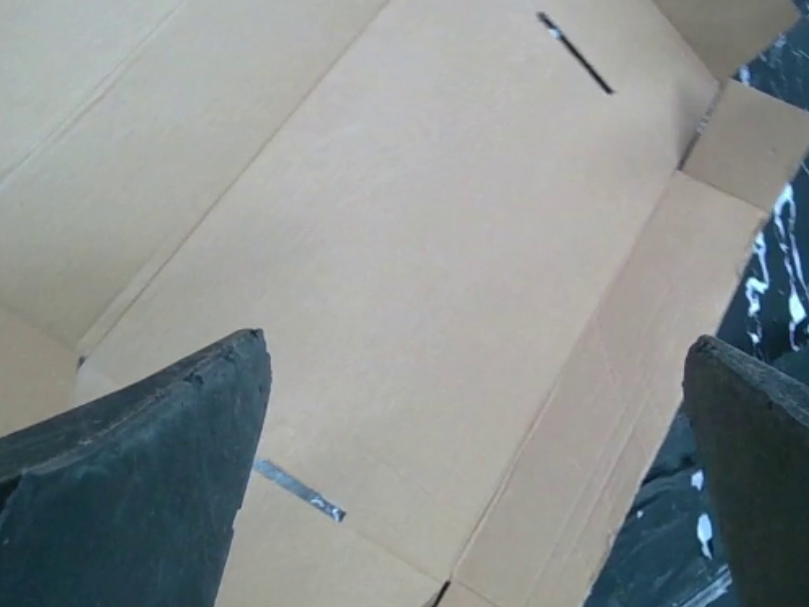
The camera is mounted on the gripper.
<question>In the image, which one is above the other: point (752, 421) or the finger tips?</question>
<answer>the finger tips</answer>
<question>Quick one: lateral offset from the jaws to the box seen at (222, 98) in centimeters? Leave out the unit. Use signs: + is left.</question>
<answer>10.4</answer>
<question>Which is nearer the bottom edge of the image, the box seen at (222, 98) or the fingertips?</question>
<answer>the fingertips</answer>
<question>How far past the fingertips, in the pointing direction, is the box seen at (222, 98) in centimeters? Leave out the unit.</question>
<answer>15.1</answer>
